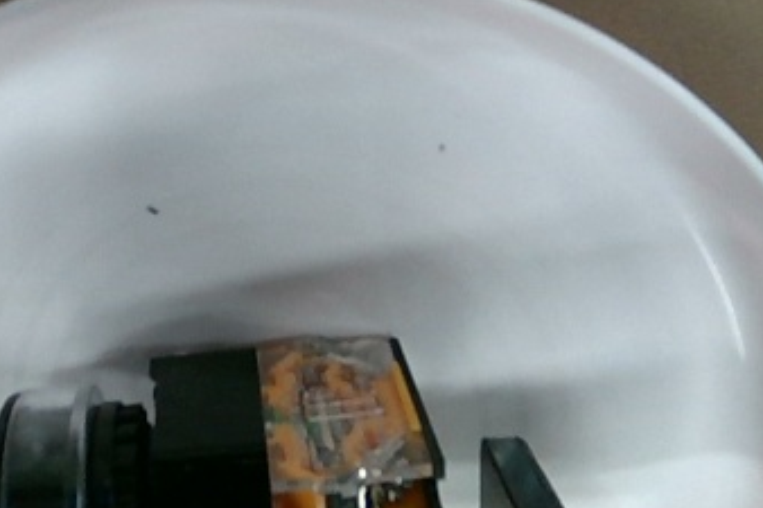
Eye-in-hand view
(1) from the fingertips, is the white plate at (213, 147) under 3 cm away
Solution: No
